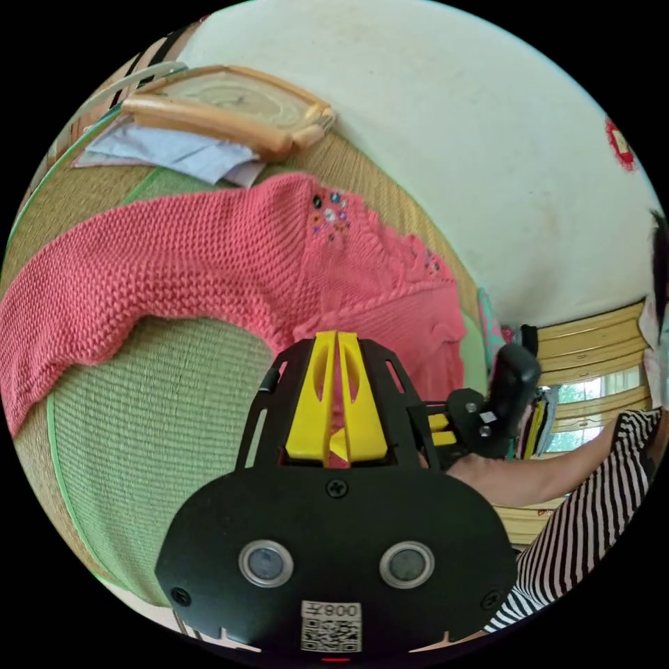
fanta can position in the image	not in this picture
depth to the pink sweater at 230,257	16.1 centimetres
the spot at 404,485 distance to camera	4.7 centimetres
